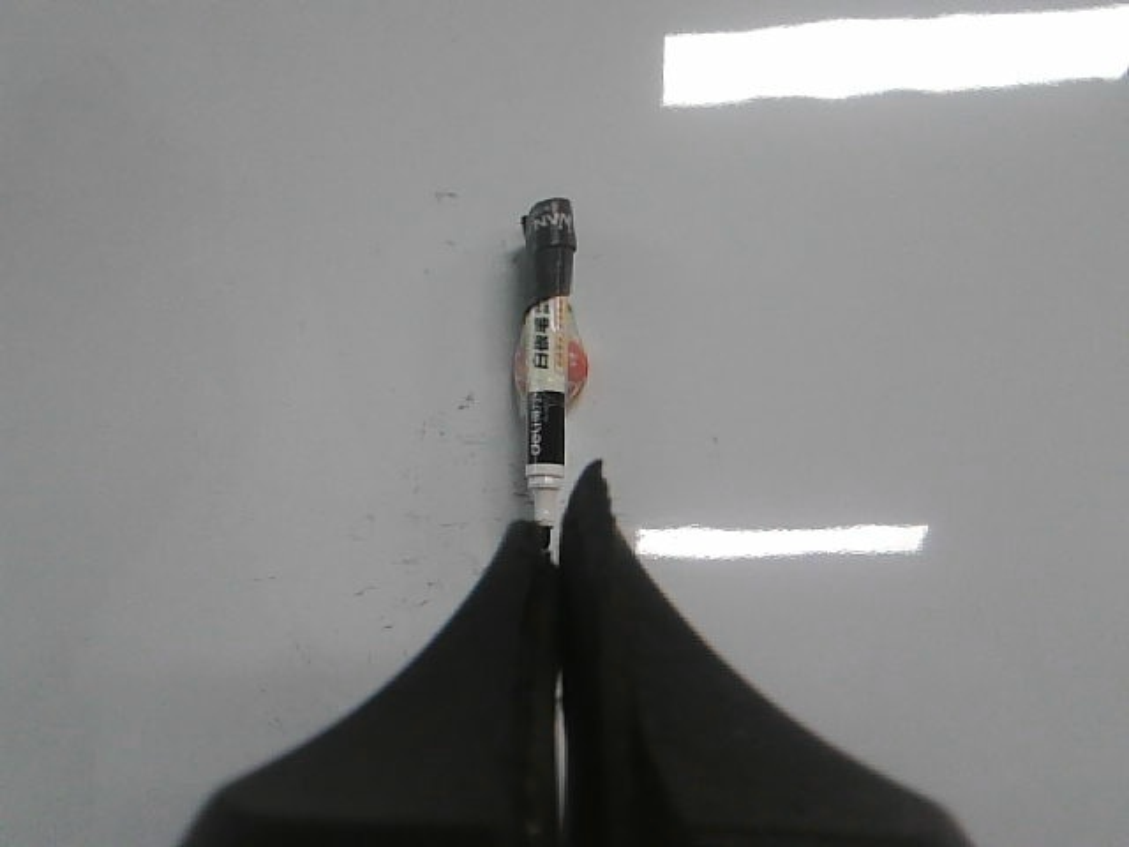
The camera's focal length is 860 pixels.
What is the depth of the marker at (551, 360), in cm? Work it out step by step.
True size ≈ 12.9 cm
Edge pixels: (551, 200), (551, 532)
Size in the image = 532 - 200 = 332 px
Distance from the camera = focal length × true size / size in the image = 860 × 12.9 / 332 = 33.4 cm
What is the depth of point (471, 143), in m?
0.375
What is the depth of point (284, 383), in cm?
35.2
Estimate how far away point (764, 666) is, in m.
0.324
